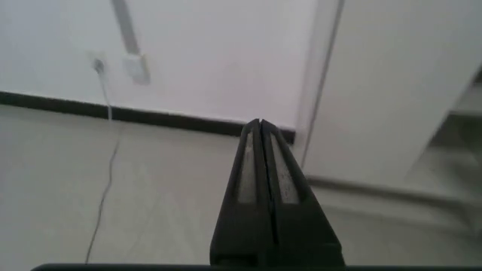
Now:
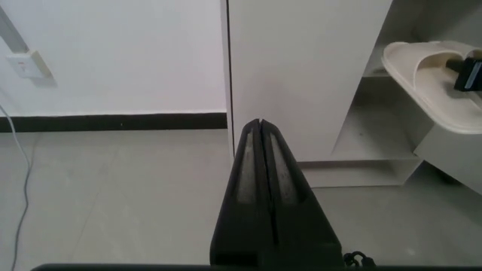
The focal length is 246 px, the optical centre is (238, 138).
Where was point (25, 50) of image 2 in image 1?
[137, 52]
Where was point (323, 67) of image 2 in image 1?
[416, 99]
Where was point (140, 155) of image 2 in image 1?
[209, 156]
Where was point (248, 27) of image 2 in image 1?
[353, 55]
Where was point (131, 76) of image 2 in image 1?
[216, 84]
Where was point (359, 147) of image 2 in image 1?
[432, 183]
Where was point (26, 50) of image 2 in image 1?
[138, 53]
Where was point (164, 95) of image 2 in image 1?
[240, 106]
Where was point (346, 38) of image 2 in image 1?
[446, 74]
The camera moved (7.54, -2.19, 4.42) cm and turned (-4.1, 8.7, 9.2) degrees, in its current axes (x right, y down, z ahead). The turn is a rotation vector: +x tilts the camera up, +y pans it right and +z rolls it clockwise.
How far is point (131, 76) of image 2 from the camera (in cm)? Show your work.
Same point in image 1: (216, 84)
Lens distortion: small
Corrected for the turn = (216, 84) rotated by (4.1, -8.7, -9.2) degrees = (167, 71)
Disparity in x = 167 − 131 = 36 px
Pixels from centre = 167 − 238 = -71 px
Depth = (focal length × move right − pixels from centre × move ahead) / disparity = (246 × 7.54 − (-71) × 4.42) / 36 = (1854.84 − (-313.82)) / 36 = 2168.66 / 36 = 60.2 cm
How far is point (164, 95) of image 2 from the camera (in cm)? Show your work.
Same point in image 1: (240, 106)
Lens distortion: small
Corrected for the turn = (240, 106) rotated by (4.1, -8.7, -9.2) degrees = (196, 91)
Disparity in x = 196 − 164 = 32 px
Pixels from centre = 196 − 238 = -42 px
Depth = (focal length × move right − pixels from centre × move ahead) / disparity = (246 × 7.54 − (-42) × 4.42) / 32 = (1854.84 − (-185.64)) / 32 = 2040.48 / 32 = 63.8 cm
